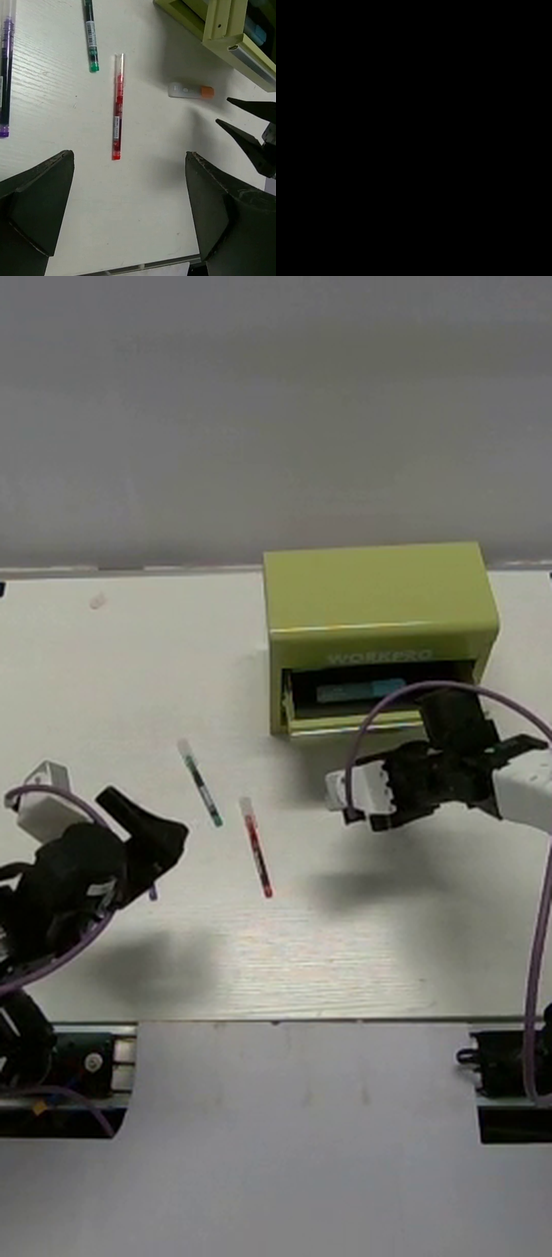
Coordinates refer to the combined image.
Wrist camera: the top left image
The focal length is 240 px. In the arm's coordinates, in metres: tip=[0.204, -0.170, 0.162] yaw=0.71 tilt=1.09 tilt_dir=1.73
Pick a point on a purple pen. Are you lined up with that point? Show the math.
Purple pen: at (4, 89)
Where the gripper would land, going straight down: (31, 141)
Gap right in the image ≈ -0.027 m
Gap up in the image ≈ 0.051 m
Image right, in the arm's axes = (cos(yaw), sin(yaw)) = (cos(0.71), sin(0.71)) = (0.758, 0.652)
Image up, in the arm's axes = (-sin(yaw), cos(yaw)) = (-0.652, 0.758)
Move = gap right · image right + gap up · image up = -0.027 · (0.758, 0.652) + 0.051 · (-0.652, 0.758) = (-0.054, 0.021) m
Target = tip + move = (0.204, -0.170) + (-0.054, 0.021) = (0.150, -0.149) m
Length of the move = √((-0.054)² + 0.021²) = 0.058 m
Lined up (within 0.02 m)? 0.058 ≥ 0.02, so no
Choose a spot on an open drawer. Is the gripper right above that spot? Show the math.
Open drawer: at (253, 33)
Where the gripper would land, going straight down: (31, 141)
Gap right in the image ≈ 0.302 m
Gap up in the image ≈ 0.161 m
Image right, in the arm's axes = (cos(yaw), sin(yaw)) = (cos(0.71), sin(0.71)) = (0.758, 0.652)
Image up, in the arm's axes = (-sin(yaw), cos(yaw)) = (-0.652, 0.758)
Move = gap right · image right + gap up · image up = 0.302 · (0.758, 0.652) + 0.161 · (-0.652, 0.758) = (0.124, 0.319) m
Target = tip + move = (0.204, -0.170) + (0.124, 0.319) = (0.328, 0.149) m
Length of the move = √(0.124² + 0.319²) = 0.342 m
Lined up (within 0.02 m)? 0.342 ≥ 0.02, so no
